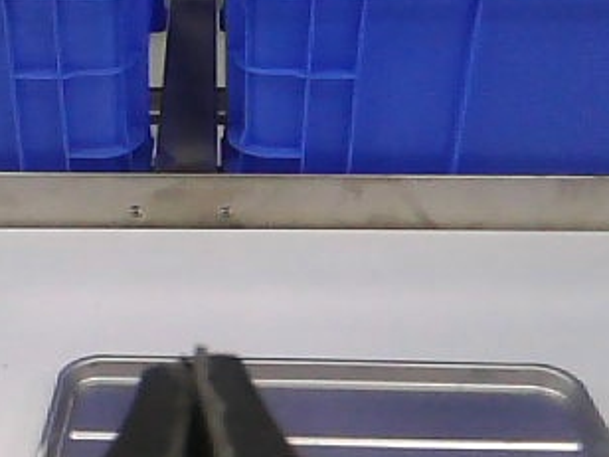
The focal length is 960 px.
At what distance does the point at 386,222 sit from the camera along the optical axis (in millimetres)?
576

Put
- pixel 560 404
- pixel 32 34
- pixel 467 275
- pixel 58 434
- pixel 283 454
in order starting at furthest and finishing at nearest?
pixel 467 275, pixel 32 34, pixel 560 404, pixel 58 434, pixel 283 454

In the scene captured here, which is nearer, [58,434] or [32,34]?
[58,434]

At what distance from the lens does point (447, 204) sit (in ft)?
1.877

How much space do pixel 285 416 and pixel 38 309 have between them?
0.154 meters

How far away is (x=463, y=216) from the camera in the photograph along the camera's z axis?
1.892 feet

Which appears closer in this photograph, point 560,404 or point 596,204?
point 560,404

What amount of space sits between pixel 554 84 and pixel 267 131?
0.157 m

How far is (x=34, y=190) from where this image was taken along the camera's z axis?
0.557m

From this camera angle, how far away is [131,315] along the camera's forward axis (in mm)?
495

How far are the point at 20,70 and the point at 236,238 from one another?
15.8cm

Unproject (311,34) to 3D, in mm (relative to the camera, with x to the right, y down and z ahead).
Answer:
(4, -104, 517)

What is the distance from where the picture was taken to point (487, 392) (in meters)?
0.445

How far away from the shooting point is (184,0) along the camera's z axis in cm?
74.5

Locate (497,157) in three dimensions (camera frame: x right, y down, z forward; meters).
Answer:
(0.108, -0.041, 0.566)

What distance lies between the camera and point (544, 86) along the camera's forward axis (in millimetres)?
543

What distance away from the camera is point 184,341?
47.5cm

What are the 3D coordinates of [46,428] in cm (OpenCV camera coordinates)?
(-10.8, 8.4, 40.3)

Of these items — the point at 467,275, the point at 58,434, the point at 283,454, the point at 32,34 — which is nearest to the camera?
the point at 283,454

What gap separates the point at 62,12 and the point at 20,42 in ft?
0.099

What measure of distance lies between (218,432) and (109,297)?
0.427 meters

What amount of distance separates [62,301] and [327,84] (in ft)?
0.610

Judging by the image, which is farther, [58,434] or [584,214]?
[584,214]
